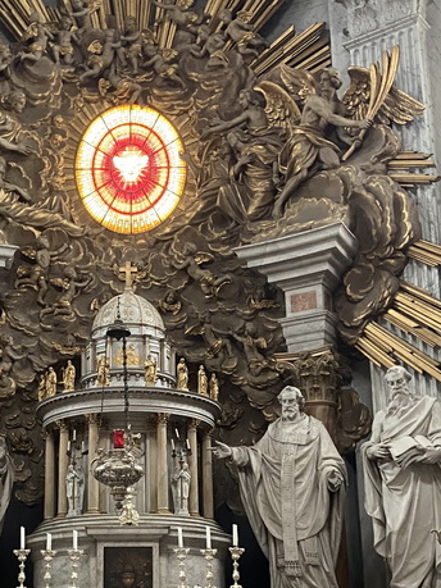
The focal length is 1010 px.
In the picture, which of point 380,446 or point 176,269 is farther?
point 176,269

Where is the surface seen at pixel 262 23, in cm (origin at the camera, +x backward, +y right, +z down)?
(-1597, 60, -403)

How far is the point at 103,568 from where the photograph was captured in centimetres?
1108

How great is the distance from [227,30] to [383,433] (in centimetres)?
700

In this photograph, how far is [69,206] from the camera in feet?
48.5

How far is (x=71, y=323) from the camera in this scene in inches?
557

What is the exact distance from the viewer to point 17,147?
14.5 metres

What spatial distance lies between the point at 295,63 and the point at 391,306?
4632 millimetres

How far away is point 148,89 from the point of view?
15.5 metres

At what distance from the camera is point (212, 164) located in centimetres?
1495

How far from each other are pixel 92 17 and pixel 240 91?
8.24ft

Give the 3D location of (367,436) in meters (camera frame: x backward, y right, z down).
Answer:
(-12.78, 1.83, 1.79)

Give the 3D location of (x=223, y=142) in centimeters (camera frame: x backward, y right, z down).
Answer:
(-1481, 3, -212)

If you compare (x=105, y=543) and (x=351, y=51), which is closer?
(x=105, y=543)

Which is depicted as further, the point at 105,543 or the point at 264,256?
the point at 264,256

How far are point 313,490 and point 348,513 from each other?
1310 millimetres

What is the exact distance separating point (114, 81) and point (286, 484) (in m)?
6.80

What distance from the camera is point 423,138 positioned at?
13.4 metres

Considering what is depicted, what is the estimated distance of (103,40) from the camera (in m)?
15.4

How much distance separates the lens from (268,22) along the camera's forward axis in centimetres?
1628

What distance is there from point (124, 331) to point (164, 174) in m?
4.33
